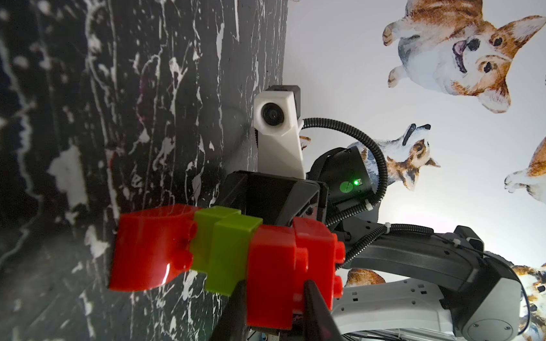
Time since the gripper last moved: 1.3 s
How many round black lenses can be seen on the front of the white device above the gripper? There is one round black lens.
depth of the red brick located at column 274, row 268
I need it in cm. Number only. 8.9
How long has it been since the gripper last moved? It has been 1.3 s since the gripper last moved.
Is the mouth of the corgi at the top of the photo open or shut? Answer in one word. Open
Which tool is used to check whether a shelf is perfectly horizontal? A spirit level
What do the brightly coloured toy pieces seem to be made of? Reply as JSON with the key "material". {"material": "plastic"}
